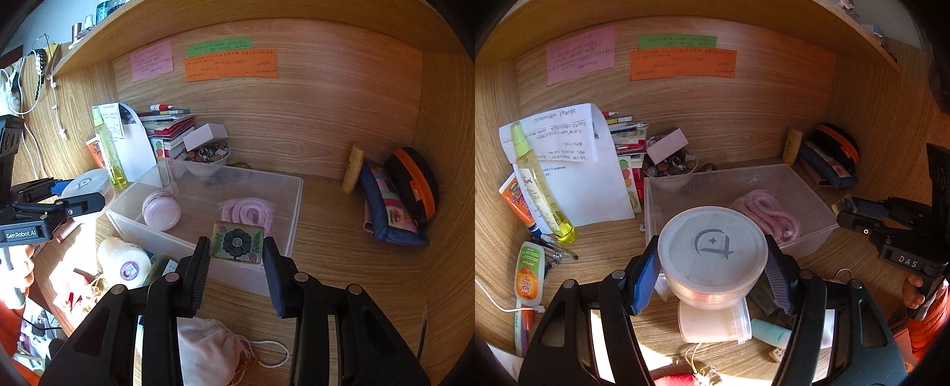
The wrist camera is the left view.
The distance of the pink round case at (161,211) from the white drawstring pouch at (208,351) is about 0.20 m.
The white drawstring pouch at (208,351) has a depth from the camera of 0.12 m.
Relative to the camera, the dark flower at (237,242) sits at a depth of 0.12 m.
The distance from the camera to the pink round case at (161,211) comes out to 0.26 m.
